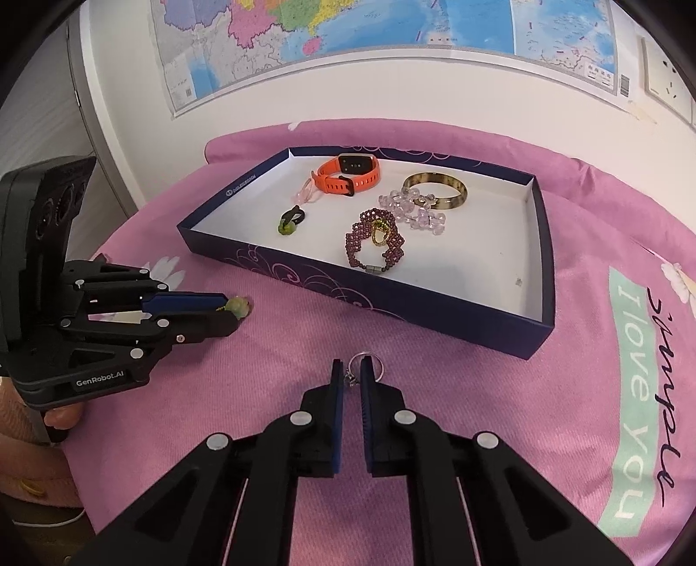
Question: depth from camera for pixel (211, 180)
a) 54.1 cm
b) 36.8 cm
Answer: b

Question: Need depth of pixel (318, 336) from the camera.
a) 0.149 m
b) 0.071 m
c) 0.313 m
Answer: a

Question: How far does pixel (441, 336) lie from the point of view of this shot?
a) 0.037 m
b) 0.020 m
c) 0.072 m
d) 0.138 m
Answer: d

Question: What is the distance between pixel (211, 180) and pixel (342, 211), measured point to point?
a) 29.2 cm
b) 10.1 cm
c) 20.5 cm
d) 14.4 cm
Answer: a

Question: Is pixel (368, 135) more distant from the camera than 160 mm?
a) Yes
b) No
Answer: a

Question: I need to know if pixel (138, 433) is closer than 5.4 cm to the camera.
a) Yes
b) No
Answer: b

